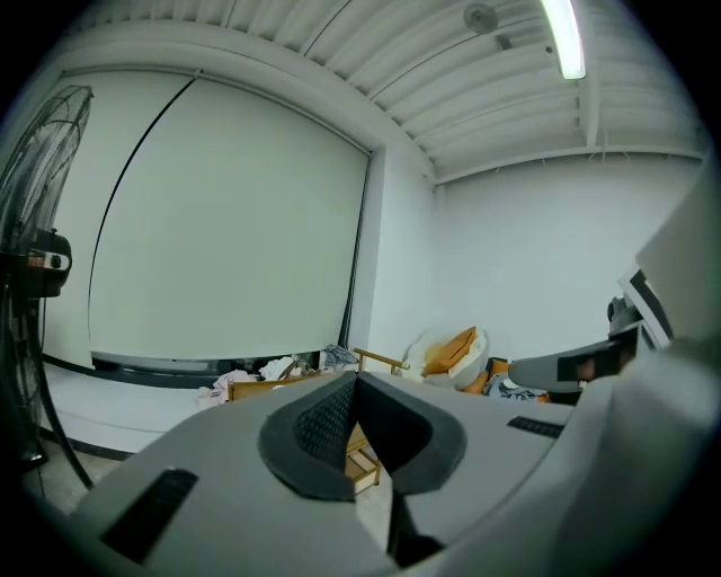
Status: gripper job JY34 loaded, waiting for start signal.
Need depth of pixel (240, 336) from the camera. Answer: 87cm
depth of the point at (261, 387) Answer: 59cm
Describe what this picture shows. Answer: A fisheye view past a grey and black gripper shows a white-walled room with large pale blinds, a black fan on the left, and clothes and cushions piled in the background.
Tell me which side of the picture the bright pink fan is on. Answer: The fan is black, and it's on the left.
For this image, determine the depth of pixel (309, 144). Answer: 106cm
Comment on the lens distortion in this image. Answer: Strong fisheye distortion, with dark corners.
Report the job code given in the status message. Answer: JY34
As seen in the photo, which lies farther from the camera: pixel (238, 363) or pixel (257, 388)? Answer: pixel (238, 363)
